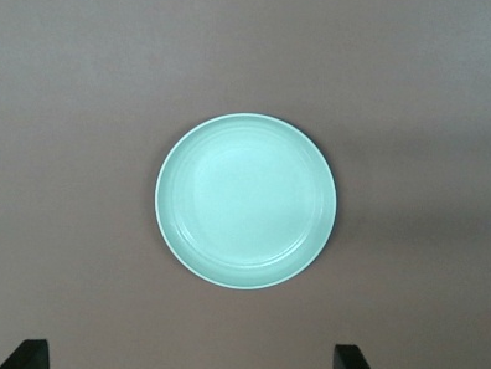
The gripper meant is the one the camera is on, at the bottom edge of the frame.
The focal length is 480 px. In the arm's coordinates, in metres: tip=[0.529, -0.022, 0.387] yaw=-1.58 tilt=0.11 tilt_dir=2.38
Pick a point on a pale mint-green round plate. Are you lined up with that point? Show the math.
Pale mint-green round plate: at (246, 186)
Where the gripper would land: (240, 181)
Error right in the picture ≈ 0.006 m
Error up in the picture ≈ -0.006 m
Picture right, in the arm's axes = (cos(yaw), sin(yaw)) = (cos(-1.58), sin(-1.58)) = (-0.009, -1.000)
Picture up, in the arm's axes = (-sin(yaw), cos(yaw)) = (1.000, -0.009)
Move = error right · picture right + error up · picture up = 0.006 · (-0.009, -1.000) + (-0.006) · (1.000, -0.009) = (-0.006, -0.006) m
Target = tip + move = (0.529, -0.022) + (-0.006, -0.006) = (0.523, -0.028) m
Length of the move = √((-0.006)² + (-0.006)²) = 0.008 m
Lined up (within 0.02 m)? 0.008 < 0.02, so yes
